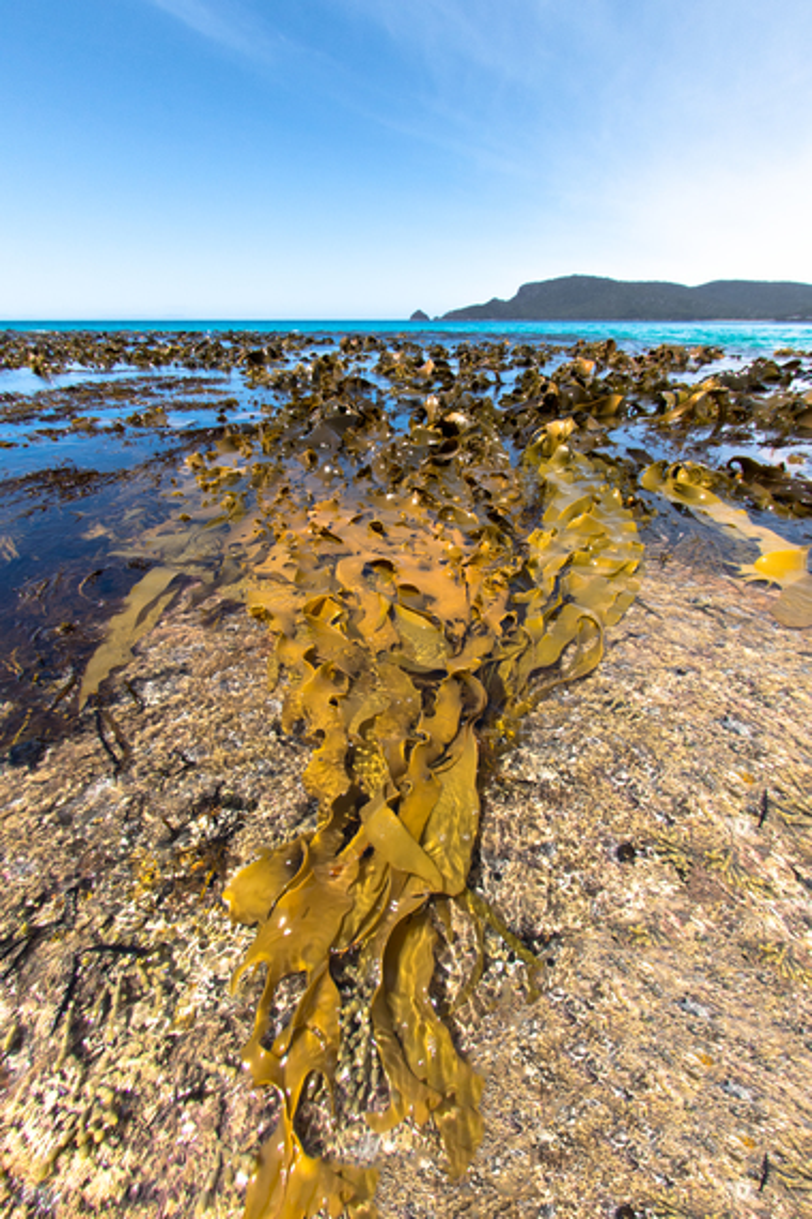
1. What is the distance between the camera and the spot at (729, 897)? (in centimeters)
69 centimeters
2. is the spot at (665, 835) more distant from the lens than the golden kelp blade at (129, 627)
No
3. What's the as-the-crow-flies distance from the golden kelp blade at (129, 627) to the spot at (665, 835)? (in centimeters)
107 centimeters
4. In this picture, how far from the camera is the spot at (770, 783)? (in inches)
32 inches
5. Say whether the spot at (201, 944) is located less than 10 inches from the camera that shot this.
No
